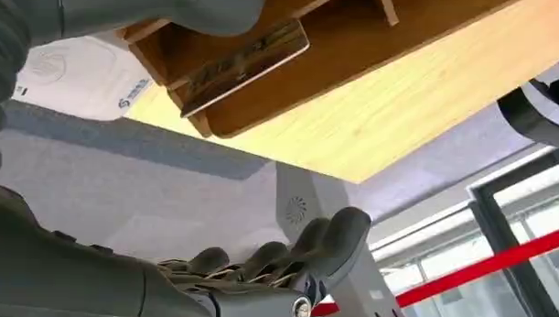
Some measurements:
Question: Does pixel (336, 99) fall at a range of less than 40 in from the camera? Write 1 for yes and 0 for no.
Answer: 1

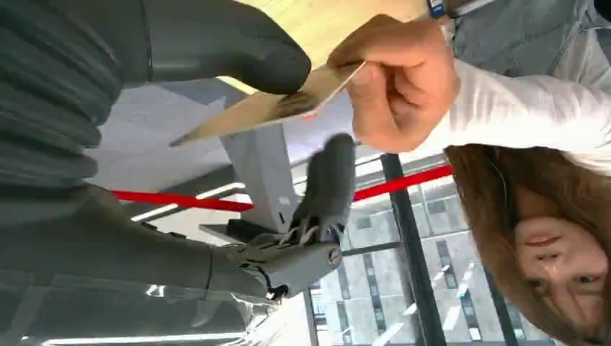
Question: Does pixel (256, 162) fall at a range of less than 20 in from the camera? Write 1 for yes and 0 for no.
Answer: 0

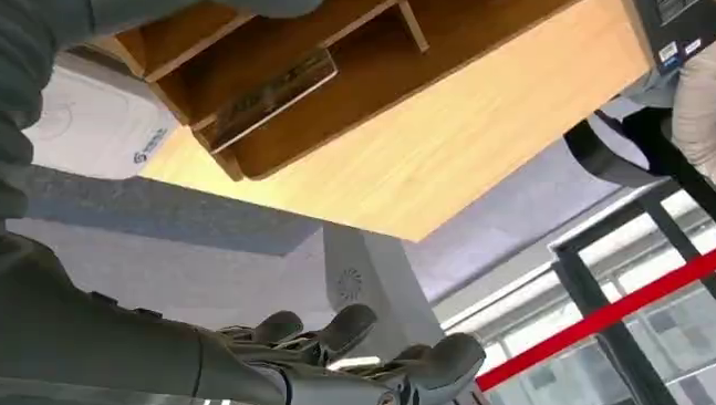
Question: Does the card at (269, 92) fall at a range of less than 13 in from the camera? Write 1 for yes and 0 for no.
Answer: 1

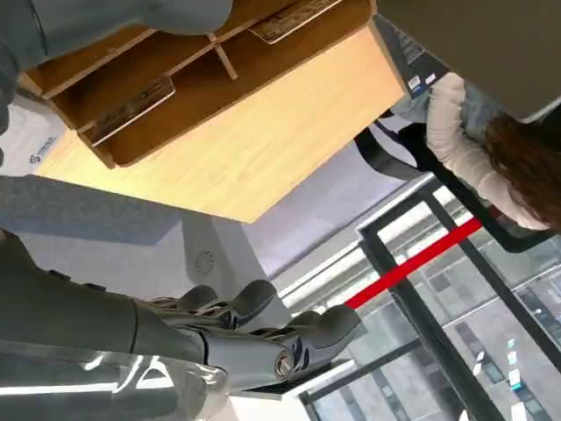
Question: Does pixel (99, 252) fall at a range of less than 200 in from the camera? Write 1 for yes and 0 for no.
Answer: 1

